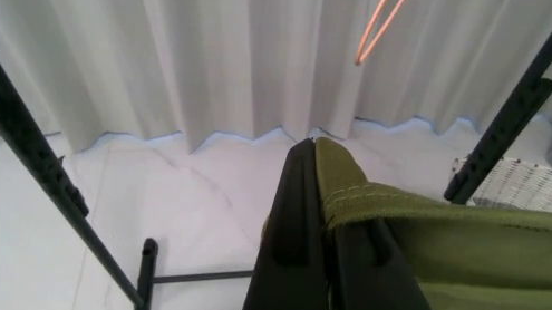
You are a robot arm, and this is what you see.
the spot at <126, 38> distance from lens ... 105.7 cm
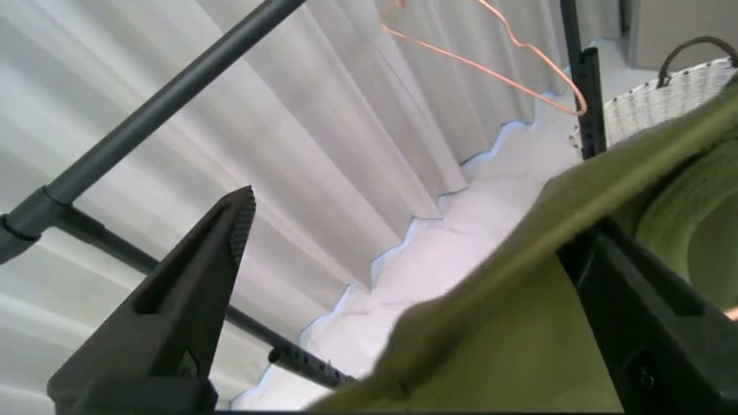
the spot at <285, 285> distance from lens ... 132.6 cm
